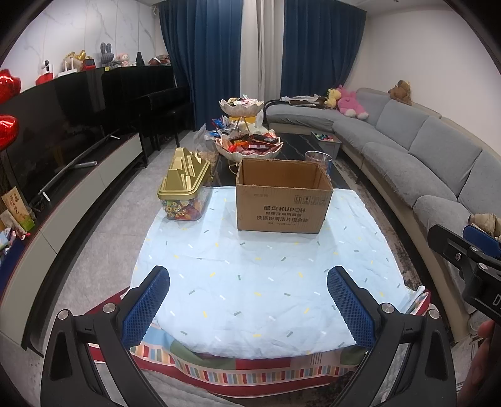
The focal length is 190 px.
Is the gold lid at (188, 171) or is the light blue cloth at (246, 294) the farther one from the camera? gold lid
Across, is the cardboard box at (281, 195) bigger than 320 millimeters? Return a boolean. False
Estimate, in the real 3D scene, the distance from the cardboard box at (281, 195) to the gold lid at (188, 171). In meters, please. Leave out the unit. 0.27
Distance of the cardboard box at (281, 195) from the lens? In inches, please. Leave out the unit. 18
